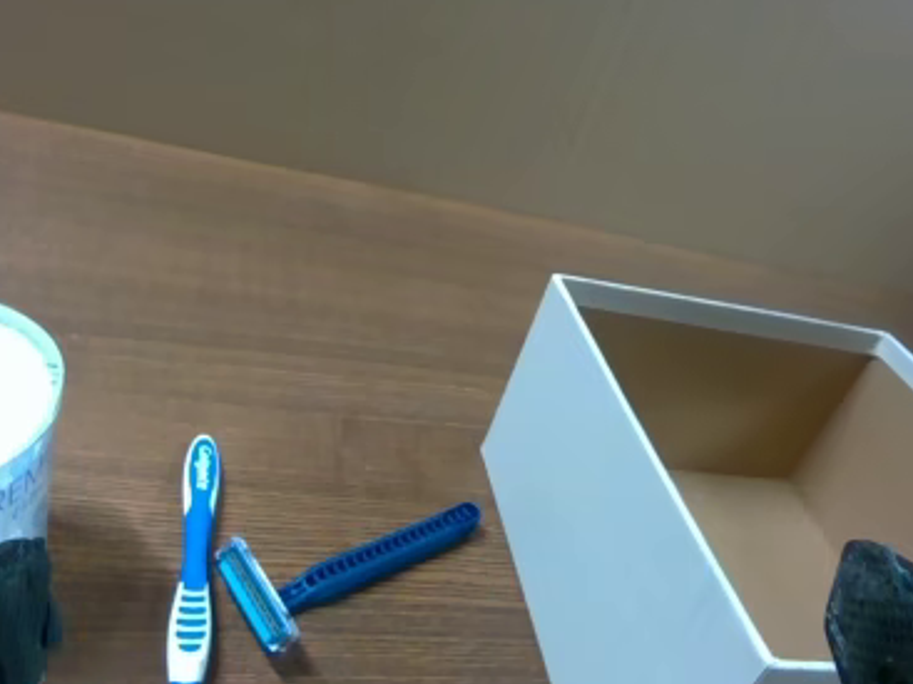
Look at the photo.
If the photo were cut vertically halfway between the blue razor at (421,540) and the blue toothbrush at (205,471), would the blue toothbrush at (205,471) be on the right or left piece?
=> Left
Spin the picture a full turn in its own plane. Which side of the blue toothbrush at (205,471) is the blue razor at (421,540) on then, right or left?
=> Right
